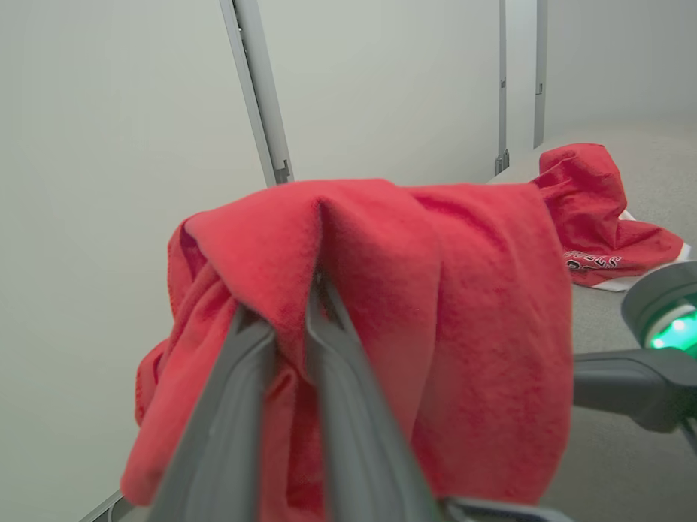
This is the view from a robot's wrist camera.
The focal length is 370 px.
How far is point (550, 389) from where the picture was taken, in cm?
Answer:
11.3 centimetres
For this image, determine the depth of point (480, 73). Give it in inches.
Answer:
51.3 inches
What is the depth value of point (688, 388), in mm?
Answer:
113 millimetres
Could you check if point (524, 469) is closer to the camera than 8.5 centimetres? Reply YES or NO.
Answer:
NO
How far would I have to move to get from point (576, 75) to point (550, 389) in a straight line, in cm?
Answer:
145.8 centimetres
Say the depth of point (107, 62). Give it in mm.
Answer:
469 millimetres
